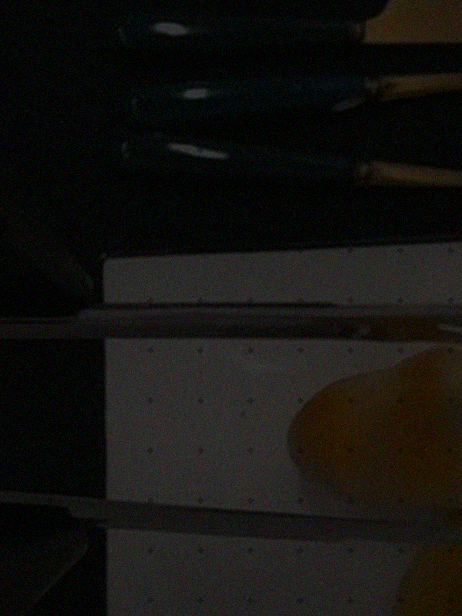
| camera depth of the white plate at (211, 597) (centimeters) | 25.4 |
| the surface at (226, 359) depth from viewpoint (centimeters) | 27.0 |
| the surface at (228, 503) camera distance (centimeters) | 26.1 |
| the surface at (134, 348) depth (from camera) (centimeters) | 26.9 |
